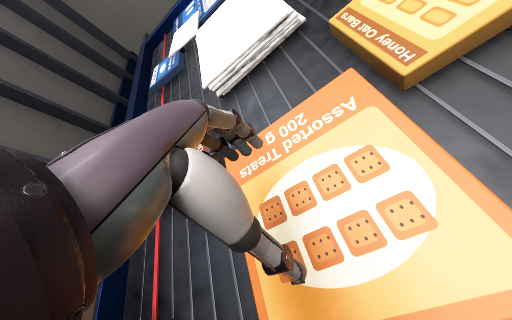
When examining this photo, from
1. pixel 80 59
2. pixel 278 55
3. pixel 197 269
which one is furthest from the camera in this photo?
pixel 80 59

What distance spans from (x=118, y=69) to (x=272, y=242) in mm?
2287

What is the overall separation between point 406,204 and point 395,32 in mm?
313

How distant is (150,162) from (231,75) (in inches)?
24.58

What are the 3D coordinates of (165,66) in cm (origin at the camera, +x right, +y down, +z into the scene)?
(-50.4, -52.1, 106.4)

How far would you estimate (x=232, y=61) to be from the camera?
0.603 m

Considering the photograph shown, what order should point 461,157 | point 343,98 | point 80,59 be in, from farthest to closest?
1. point 80,59
2. point 343,98
3. point 461,157

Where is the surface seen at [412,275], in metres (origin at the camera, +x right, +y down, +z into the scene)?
(0.179, 0.132, 0.218)

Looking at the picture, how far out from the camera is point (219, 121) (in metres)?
0.148

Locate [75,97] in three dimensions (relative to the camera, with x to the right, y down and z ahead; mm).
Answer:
(-1293, -448, 1369)

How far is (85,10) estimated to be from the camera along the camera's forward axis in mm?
2247

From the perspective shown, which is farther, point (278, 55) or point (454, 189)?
point (278, 55)

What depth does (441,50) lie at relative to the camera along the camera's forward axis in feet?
0.964

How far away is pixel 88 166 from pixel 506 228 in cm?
33.8

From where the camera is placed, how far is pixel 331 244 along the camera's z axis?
0.276m

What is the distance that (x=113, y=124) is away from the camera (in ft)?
4.745

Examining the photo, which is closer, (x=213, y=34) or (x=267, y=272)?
(x=267, y=272)

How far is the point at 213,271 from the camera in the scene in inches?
17.39

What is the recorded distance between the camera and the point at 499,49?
0.969ft

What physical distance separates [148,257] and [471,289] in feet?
2.324

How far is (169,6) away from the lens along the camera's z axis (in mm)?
2415

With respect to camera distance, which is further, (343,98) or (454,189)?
(343,98)

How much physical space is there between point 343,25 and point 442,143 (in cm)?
31.9
